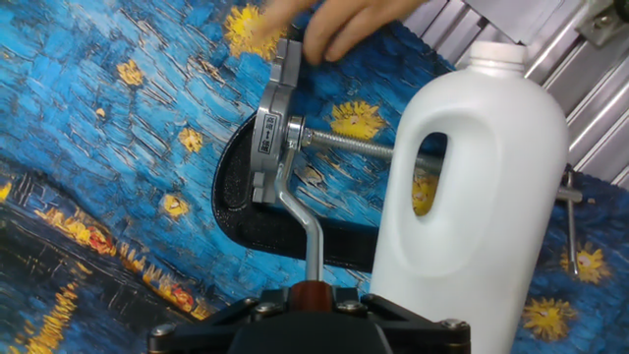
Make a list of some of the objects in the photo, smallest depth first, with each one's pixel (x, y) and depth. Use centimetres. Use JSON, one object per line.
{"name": "white plastic jug", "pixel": [472, 259], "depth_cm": 33.1}
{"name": "silver metal bracket", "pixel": [271, 119], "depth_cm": 33.5}

